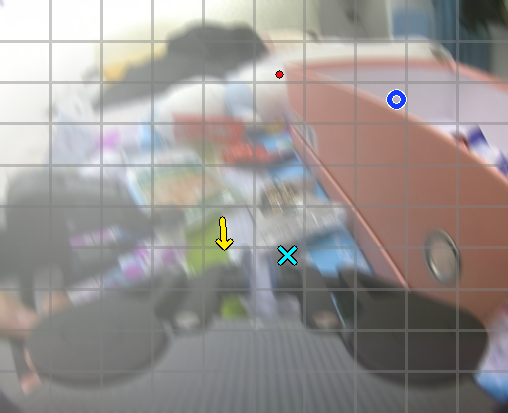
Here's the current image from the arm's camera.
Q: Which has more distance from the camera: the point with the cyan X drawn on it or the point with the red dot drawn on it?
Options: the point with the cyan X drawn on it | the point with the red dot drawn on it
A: the point with the red dot drawn on it
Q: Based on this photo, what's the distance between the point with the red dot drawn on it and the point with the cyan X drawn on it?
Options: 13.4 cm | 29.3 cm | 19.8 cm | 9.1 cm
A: 29.3 cm
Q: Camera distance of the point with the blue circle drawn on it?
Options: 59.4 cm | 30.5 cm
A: 30.5 cm
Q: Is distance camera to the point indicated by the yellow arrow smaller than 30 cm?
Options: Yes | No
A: Yes
